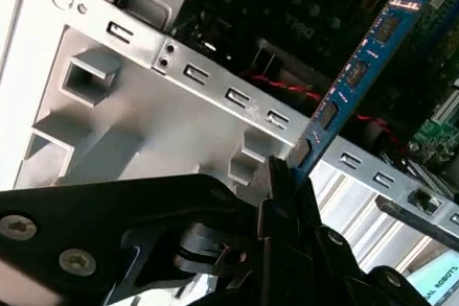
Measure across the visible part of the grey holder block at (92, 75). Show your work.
Physical span ≈ 3.8 cm
Opposite edges: (67, 66), (113, 83)
Span in pixels = √((113 − 67)² + (83 − 66)²) = 49 px
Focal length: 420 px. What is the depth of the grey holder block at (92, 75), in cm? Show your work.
Depth = focal length × physical span / span in pixels = 420 × 3.8 / 49 = 32.6 cm
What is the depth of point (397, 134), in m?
0.226
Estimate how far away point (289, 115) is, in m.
0.202
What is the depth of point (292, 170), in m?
0.165
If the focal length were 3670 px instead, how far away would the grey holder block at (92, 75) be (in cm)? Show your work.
Depth = focal length × physical span / span in pixels = 3670 × 3.8 / 49 = 284.6 cm
